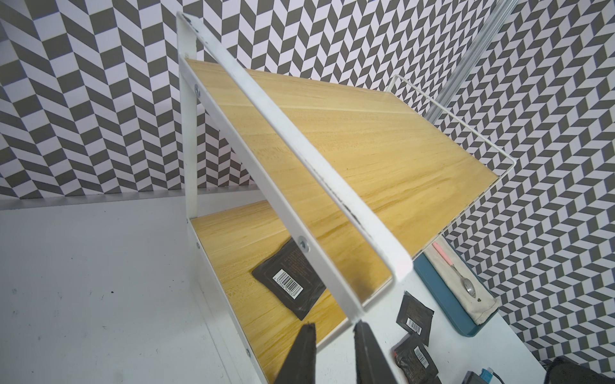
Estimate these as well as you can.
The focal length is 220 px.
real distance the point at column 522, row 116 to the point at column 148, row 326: 93.3 centimetres
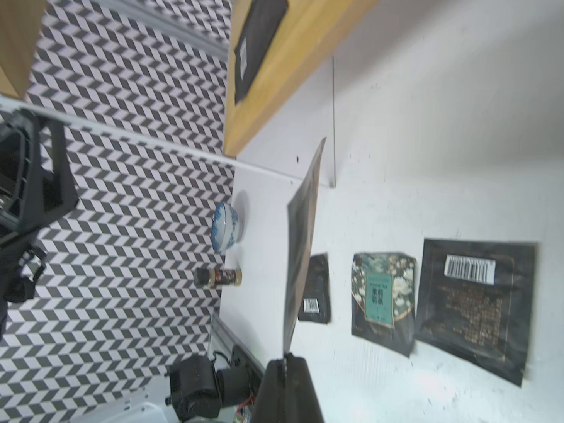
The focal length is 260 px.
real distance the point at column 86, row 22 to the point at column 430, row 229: 81.6 centimetres
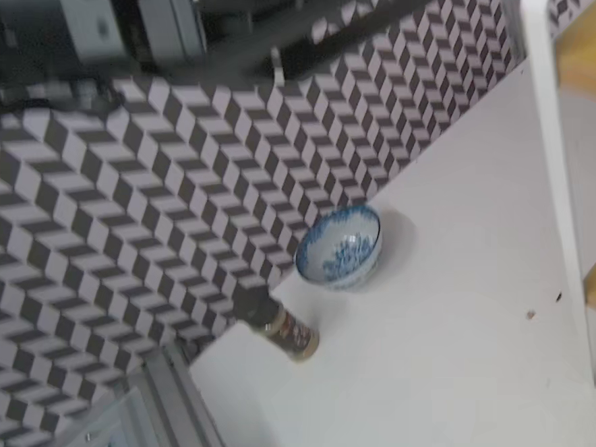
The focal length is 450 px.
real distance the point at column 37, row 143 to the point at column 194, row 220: 16.4 centimetres
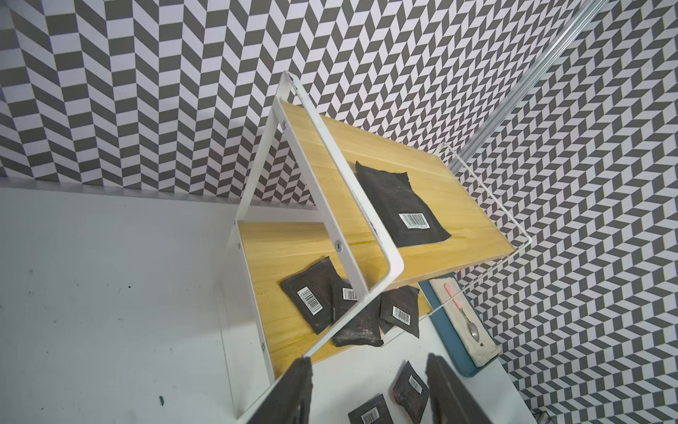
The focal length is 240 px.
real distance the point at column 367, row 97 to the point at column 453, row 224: 37.8 centimetres
